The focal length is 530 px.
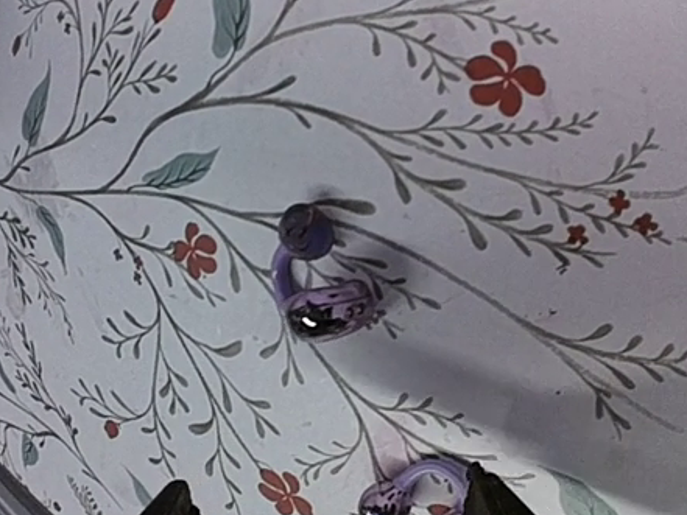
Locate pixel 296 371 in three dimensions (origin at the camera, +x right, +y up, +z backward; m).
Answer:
(-0.011, -0.028, -0.130)

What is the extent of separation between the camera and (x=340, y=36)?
104 mm

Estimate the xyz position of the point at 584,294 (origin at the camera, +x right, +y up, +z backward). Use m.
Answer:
(0.046, -0.007, -0.094)

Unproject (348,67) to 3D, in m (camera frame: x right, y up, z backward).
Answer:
(0.001, 0.039, -0.106)

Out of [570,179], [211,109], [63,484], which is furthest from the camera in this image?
[63,484]

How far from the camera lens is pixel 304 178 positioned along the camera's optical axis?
0.116 metres

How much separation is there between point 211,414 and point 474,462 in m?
0.078

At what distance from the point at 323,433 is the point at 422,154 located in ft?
0.242

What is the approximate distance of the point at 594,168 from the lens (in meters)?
0.088

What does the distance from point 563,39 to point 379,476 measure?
0.107 metres

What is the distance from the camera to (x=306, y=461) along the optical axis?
136 mm

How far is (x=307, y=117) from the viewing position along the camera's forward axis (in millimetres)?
112

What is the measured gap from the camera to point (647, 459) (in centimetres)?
9.4

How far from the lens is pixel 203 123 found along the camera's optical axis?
12.6 cm

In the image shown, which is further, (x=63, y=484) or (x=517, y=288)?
(x=63, y=484)

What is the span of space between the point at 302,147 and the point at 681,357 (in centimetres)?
9.0

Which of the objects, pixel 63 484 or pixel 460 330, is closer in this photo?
pixel 460 330

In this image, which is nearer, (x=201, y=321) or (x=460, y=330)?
(x=460, y=330)

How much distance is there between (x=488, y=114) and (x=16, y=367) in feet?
0.742

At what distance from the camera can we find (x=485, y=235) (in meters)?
0.101

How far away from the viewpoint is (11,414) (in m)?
0.228

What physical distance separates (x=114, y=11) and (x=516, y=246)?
0.414ft

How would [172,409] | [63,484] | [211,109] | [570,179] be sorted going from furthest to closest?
[63,484], [172,409], [211,109], [570,179]
